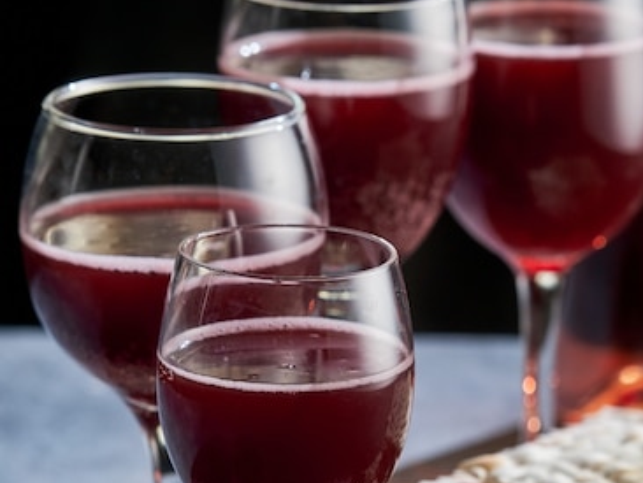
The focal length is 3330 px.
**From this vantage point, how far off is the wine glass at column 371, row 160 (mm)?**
941mm.

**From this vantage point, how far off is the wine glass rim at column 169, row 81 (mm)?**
888mm.

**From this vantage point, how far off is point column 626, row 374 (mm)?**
1069mm.

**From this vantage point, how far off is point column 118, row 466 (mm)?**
1028mm.

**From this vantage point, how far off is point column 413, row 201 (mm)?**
952mm.

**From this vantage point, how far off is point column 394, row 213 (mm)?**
951mm.

